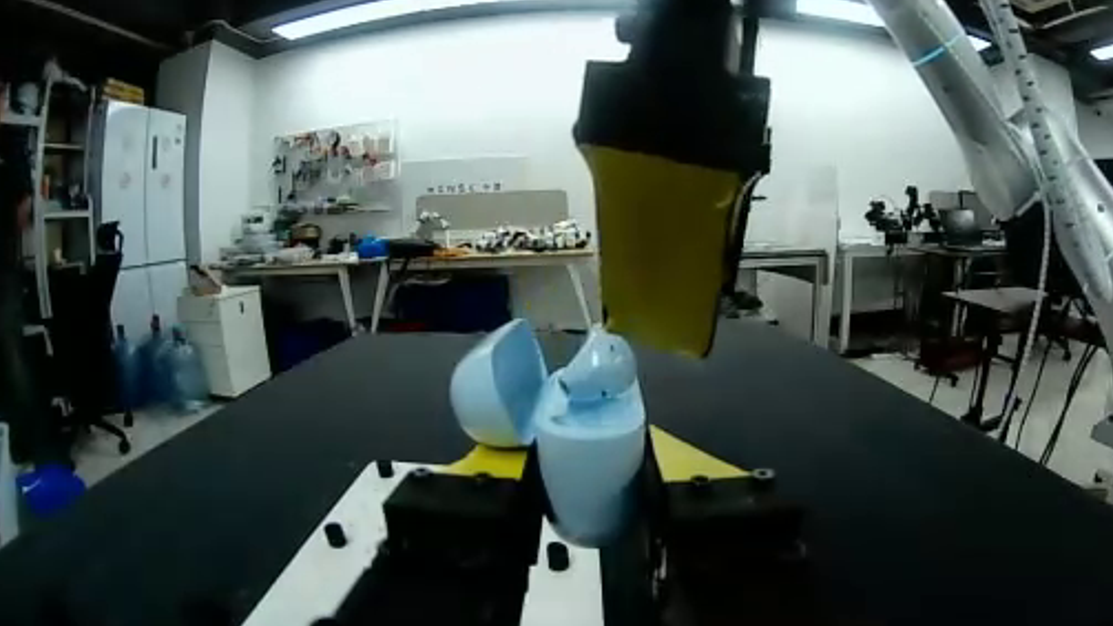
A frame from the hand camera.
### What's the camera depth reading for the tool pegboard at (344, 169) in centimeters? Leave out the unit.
305.4

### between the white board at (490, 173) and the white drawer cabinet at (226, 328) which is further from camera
white board

